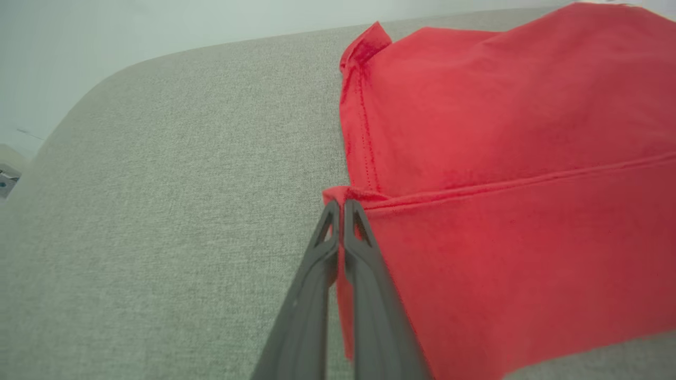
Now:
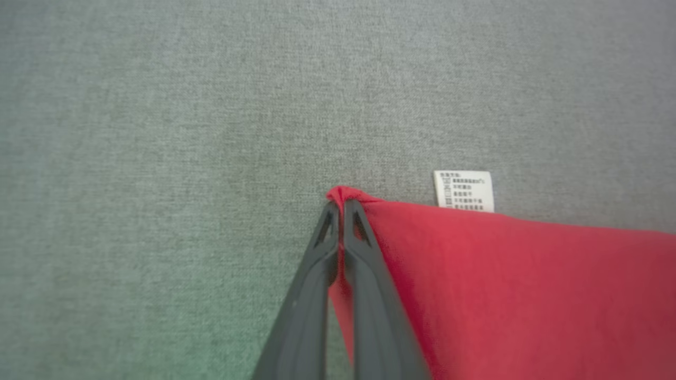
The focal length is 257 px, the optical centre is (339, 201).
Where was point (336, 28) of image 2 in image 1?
hidden
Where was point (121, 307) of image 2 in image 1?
[255, 162]
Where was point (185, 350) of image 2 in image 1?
[287, 178]
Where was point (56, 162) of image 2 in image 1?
[227, 112]
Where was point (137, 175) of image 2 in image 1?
[266, 111]
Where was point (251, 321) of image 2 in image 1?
[325, 162]
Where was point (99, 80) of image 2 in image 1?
[248, 82]
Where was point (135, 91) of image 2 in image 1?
[266, 83]
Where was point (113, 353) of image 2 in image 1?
[248, 183]
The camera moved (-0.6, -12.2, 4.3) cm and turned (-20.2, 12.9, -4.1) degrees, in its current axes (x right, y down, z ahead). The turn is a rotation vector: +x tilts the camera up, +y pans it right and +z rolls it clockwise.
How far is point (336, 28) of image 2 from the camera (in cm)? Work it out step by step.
Same point in image 1: hidden, so can't triangulate
Depth ~ 12.3 cm
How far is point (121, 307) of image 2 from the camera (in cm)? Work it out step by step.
Same point in image 1: (255, 162)
Lens distortion: too large to triangulate
Depth ~ 8.9 cm
